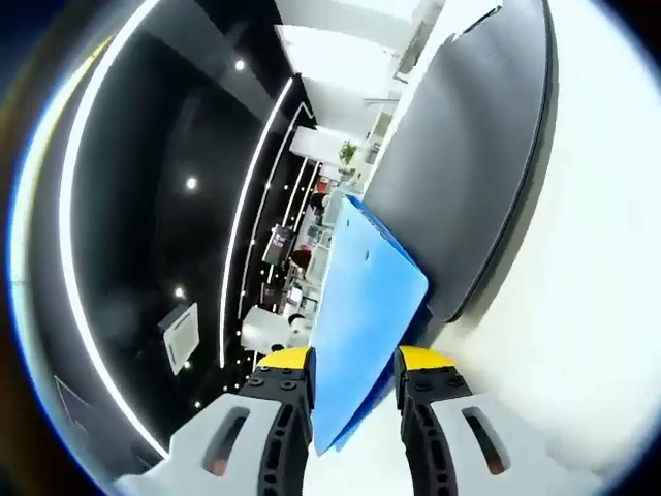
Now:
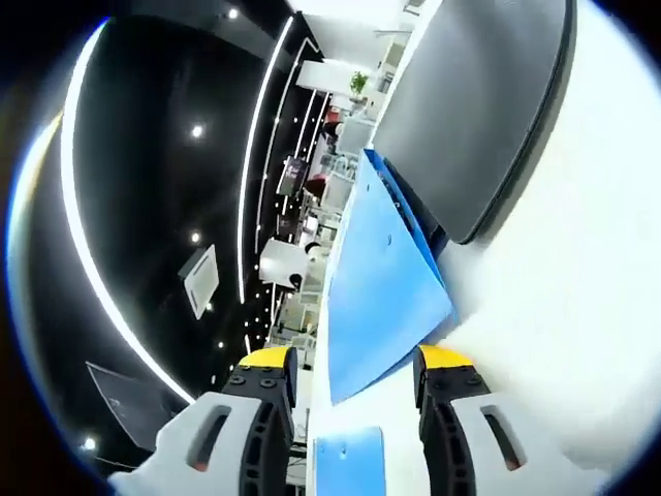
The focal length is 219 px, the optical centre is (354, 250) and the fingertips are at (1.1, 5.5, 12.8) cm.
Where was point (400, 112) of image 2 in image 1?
[389, 171]
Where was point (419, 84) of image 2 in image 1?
[409, 142]
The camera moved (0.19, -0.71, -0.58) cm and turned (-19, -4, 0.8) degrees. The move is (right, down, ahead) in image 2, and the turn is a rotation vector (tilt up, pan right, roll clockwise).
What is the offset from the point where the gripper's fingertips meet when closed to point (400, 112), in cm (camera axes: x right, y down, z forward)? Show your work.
Same point in image 1: (389, 171)
Lens distortion: too large to triangulate
Estimated depth ≈ 21.6 cm
Right of the camera ≈ 5.4 cm
Down from the camera ≈ -16.3 cm
From the fingertips = (right, down, depth) - fingertips = (5.4, -16.3, 21.6) - (1.1, 5.5, 12.8) = (4.3, -21.8, 8.8) cm
Is that point where the fingertips would close? no
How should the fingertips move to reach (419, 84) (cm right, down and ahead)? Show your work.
Same point in image 1: (409, 142)
Lens distortion: too large to triangulate
Estimated depth ≈ 17.7 cm
Right of the camera ≈ 7.0 cm
Down from the camera ≈ -17.9 cm
From the fingertips = (right, down, depth) - fingertips = (7.0, -17.9, 17.7) - (1.1, 5.5, 12.8) = (5.9, -23.4, 4.9) cm
Is that point where the fingertips would close? no
